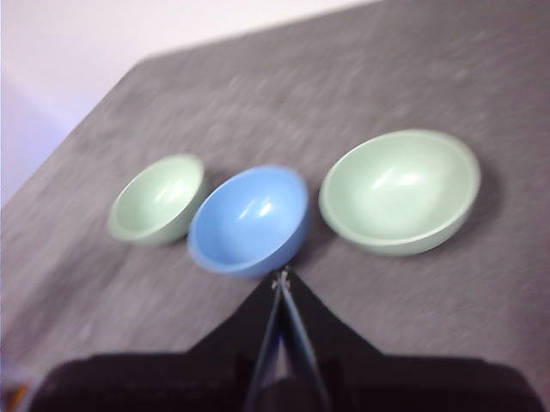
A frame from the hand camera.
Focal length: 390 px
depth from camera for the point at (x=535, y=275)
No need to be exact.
roughly 31 centimetres
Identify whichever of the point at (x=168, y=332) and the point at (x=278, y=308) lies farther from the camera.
the point at (x=168, y=332)
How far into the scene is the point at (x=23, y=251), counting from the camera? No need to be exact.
roughly 65 centimetres
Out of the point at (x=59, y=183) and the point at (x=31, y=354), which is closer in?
the point at (x=31, y=354)
